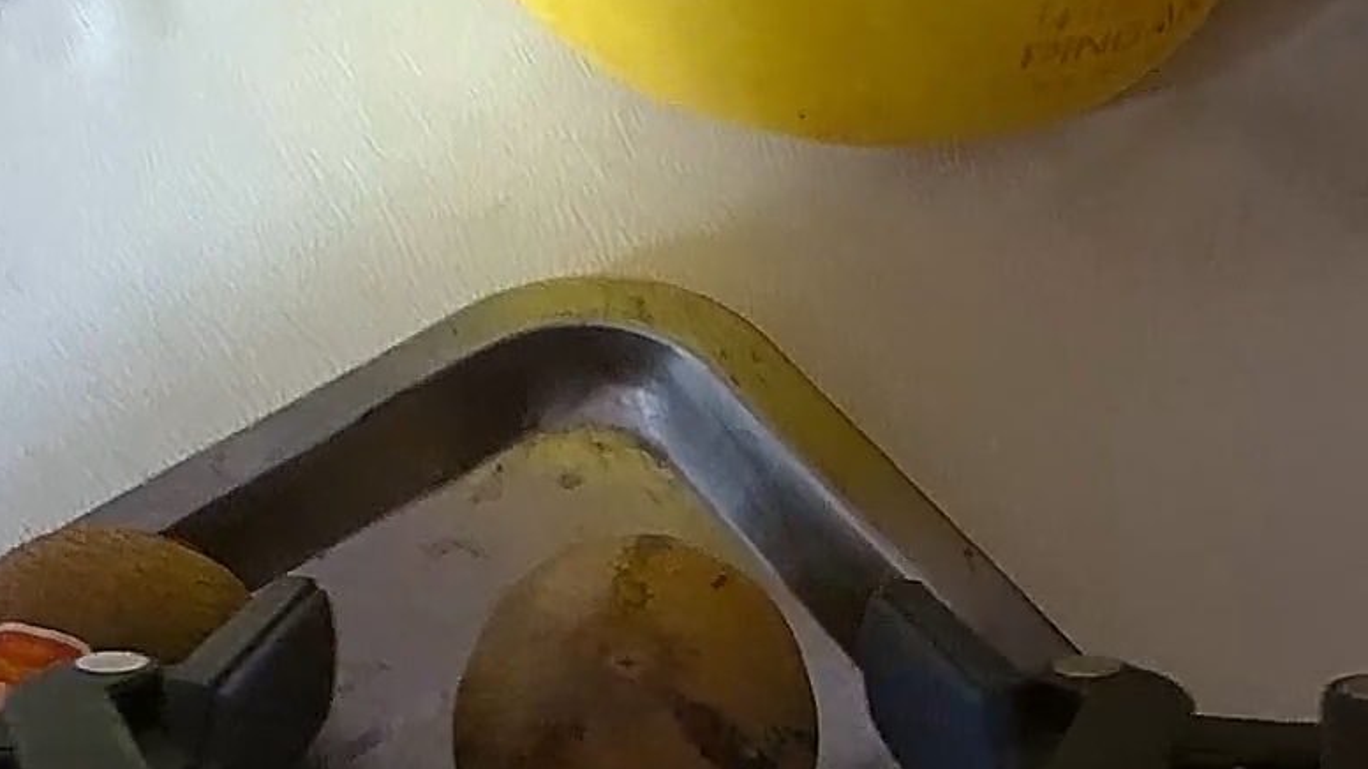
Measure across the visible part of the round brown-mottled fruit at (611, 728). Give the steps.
Actual size ≈ 4.5 cm
Endpoints: (453, 747), (815, 705)
Apparent size = √((815 - 453)² + (747 - 705)²) = 364 px
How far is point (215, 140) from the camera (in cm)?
27.3
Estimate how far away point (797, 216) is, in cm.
24.7
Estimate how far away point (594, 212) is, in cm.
25.1
